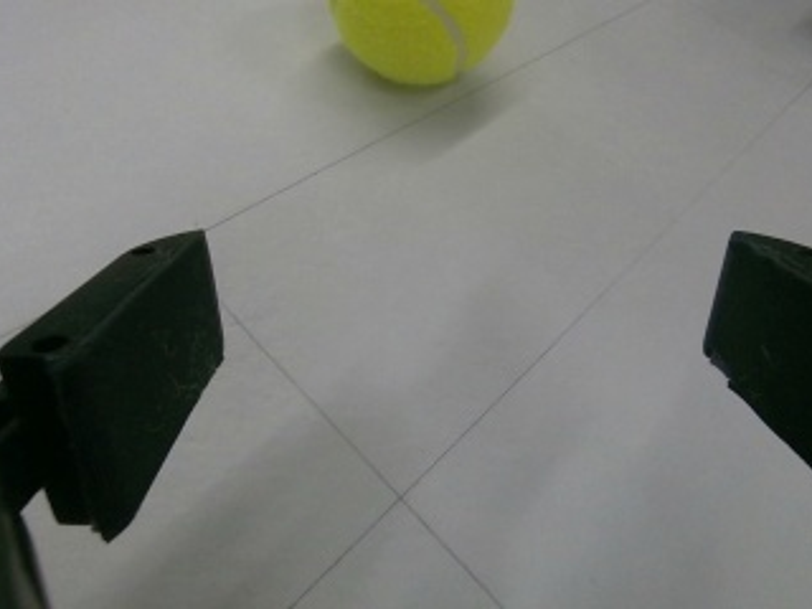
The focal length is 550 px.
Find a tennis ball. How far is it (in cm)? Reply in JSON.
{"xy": [419, 41], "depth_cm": 17.9}
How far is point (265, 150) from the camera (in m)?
0.18
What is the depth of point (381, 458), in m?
0.13
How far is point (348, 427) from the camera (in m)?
0.13
